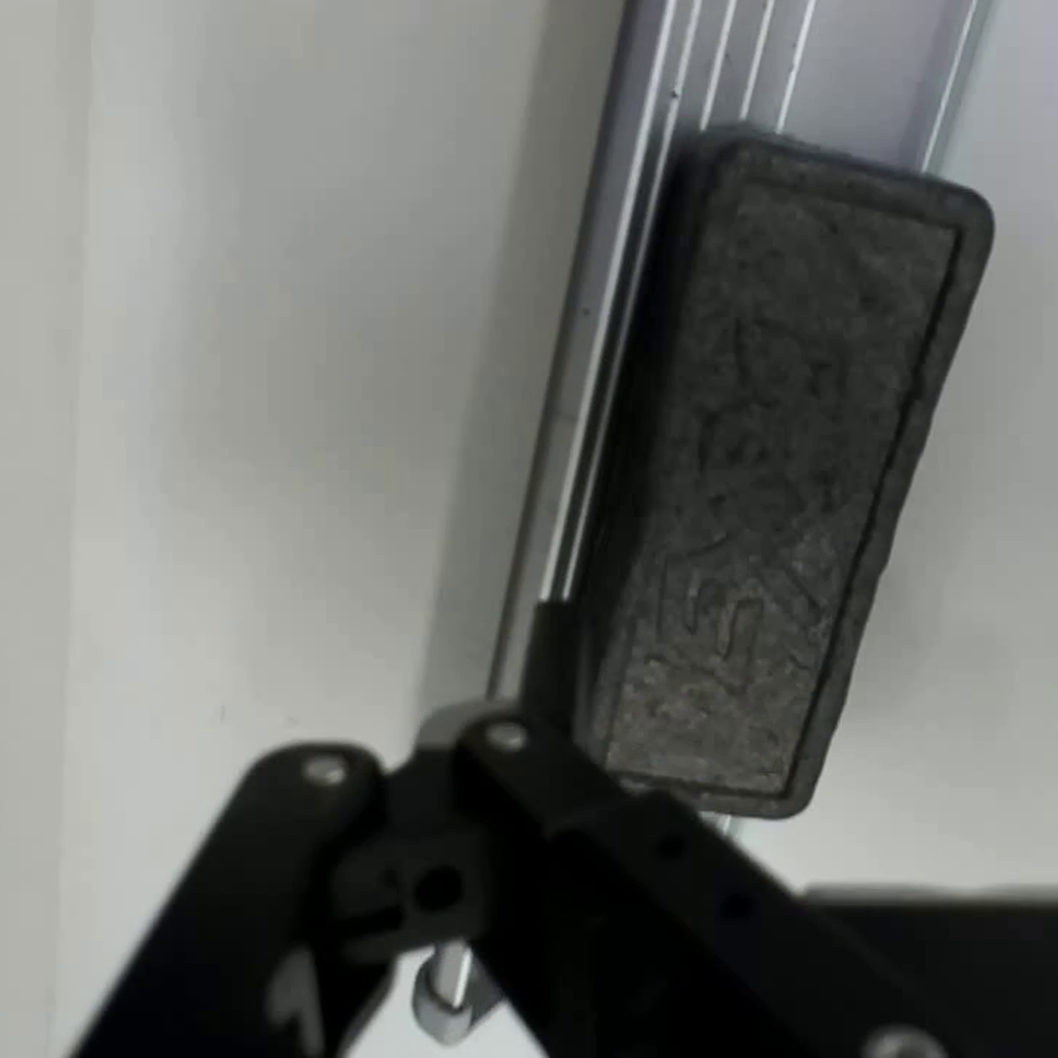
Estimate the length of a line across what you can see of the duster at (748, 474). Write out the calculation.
True size ≈ 5.5 cm
Edge pixels: (606, 434), (897, 516)
Size in the image = √((897 − 606)² + (516 − 434)²) = 302 px
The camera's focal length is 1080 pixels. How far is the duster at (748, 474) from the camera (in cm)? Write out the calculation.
Depth = focal length × true size ÷ size in the image = 1080 × 5.5 ÷ 302 = 19.7 cm
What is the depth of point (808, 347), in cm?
18.5
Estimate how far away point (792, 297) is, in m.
0.182
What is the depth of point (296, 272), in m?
0.316
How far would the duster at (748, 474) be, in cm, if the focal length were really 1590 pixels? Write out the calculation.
Depth = focal length × true size ÷ size in the image = 1590 × 5.5 ÷ 302 = 29.0 cm
